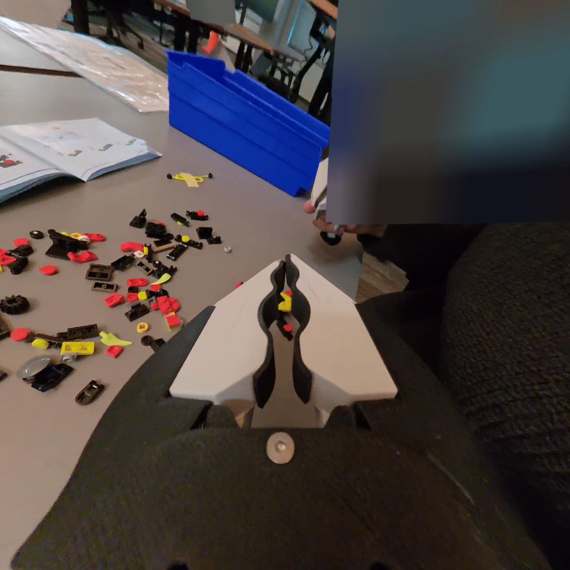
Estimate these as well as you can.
* **the spot at (490, 426) ↔ the spot at (149, 54) distance (cm):** 448.8
* **the spot at (490, 426) camera range (cm):** 14.2
* **additional distance the spot at (149, 54) beyond the spot at (88, 58) (cm):** 251.2
